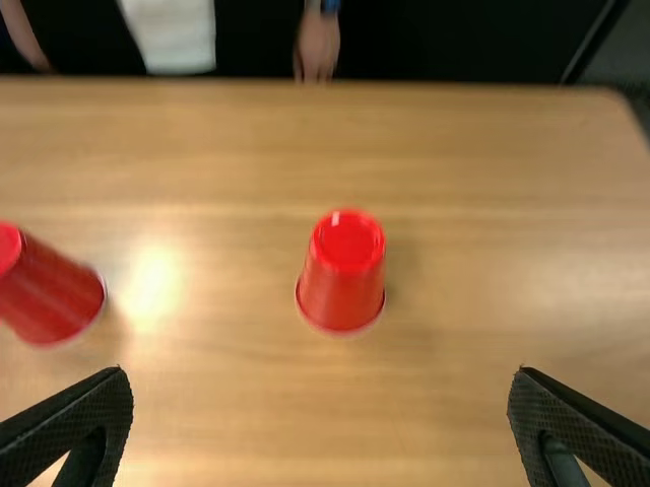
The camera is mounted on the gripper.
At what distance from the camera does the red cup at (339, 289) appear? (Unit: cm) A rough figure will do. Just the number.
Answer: 34
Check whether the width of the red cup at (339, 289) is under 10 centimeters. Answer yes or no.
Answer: Yes.
